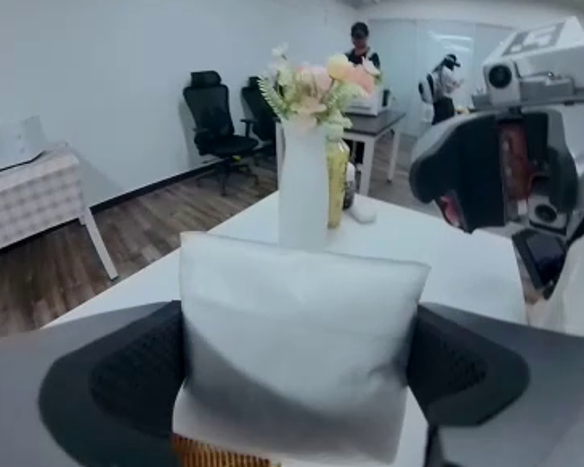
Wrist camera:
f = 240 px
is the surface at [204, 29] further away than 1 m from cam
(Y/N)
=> Y
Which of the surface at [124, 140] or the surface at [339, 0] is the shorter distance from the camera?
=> surface at [124, 140]
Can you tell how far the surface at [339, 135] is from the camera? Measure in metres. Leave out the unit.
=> 0.42
